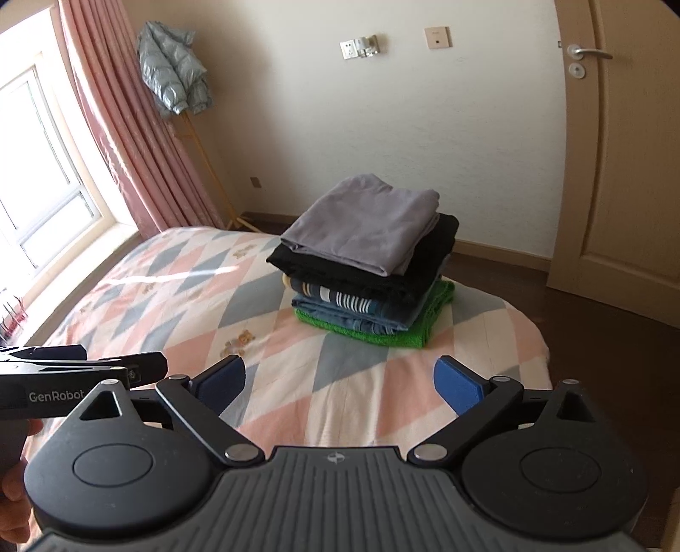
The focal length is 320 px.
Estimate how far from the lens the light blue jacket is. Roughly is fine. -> 1.22 m from the camera.
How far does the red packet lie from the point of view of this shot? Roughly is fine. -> I can't find the red packet in this picture.
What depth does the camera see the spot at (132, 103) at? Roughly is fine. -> It's roughly 1.32 m from the lens.
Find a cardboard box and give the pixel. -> I don't see the cardboard box anywhere in the frame.
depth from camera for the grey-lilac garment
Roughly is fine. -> 0.48 m.
